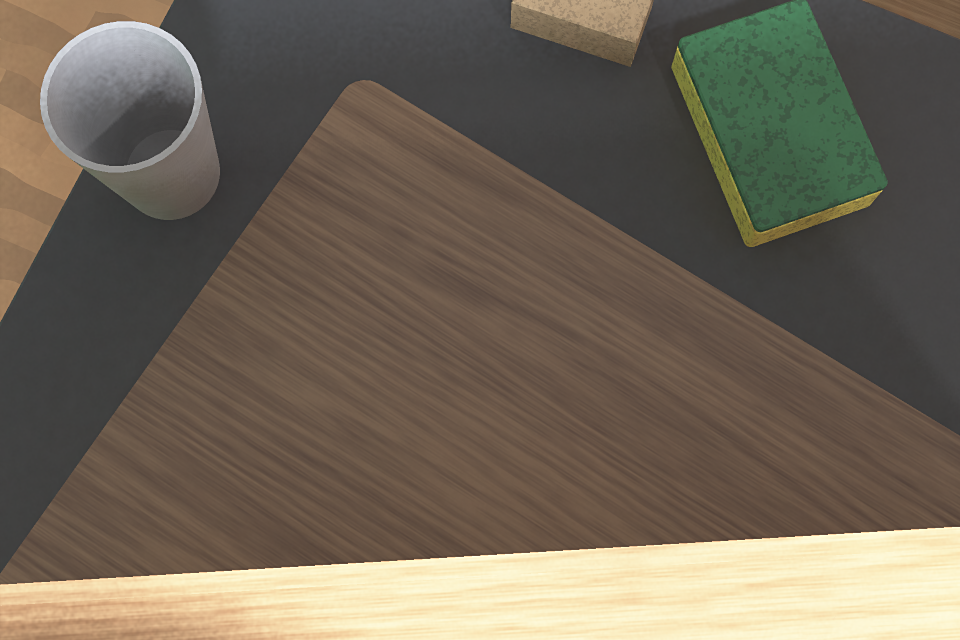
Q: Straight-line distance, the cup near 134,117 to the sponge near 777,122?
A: Around 31.7 centimetres, point to point.
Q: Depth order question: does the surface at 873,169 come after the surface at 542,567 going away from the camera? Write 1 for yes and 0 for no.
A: 1
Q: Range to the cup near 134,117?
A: Around 70.6 centimetres.
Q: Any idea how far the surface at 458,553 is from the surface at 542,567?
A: roughly 41.1 centimetres
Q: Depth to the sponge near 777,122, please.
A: Maybe 69.7 centimetres.
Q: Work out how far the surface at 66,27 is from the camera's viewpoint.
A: Its depth is about 163.4 centimetres.
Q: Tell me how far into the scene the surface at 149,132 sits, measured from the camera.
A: I'd estimate 72.5 centimetres.
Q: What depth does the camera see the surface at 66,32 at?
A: 163.3 centimetres.
